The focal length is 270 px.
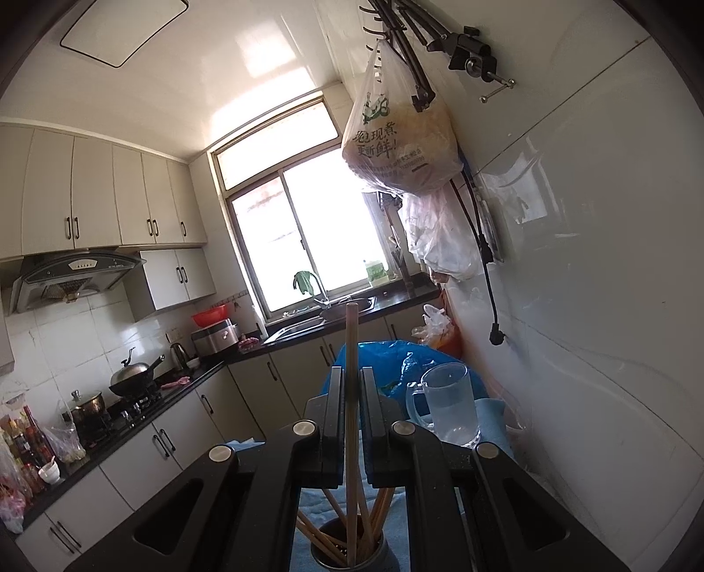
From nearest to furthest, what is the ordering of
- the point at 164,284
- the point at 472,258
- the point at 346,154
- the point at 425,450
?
the point at 425,450 < the point at 346,154 < the point at 472,258 < the point at 164,284

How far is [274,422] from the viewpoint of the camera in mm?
1714

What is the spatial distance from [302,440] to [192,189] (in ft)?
8.640

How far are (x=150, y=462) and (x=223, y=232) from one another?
184.4 cm

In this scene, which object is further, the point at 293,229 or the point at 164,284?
the point at 293,229

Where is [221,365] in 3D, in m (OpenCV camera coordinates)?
(-0.829, 0.404, 1.626)

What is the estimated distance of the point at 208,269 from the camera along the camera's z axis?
7.072 feet

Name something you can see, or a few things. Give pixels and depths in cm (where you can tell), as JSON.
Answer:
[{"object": "mug", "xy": [449, 409], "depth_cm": 38.5}, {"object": "upright stick", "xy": [351, 352]}, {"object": "hanging plastic bag", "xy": [396, 141], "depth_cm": 41.7}, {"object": "dark holder", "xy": [380, 560]}]

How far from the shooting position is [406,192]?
50.7 cm

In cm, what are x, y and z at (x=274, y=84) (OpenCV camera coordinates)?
(-55.8, -170.0, 151.5)

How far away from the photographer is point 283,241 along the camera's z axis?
2.149 metres

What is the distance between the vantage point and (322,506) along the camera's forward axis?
0.370 m

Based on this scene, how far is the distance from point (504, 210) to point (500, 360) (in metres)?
0.441

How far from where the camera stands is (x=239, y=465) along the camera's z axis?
0.209 ft

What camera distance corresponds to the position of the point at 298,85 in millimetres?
1630

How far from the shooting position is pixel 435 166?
416 millimetres

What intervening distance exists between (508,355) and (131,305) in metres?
2.158

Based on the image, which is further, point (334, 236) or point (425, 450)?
point (334, 236)
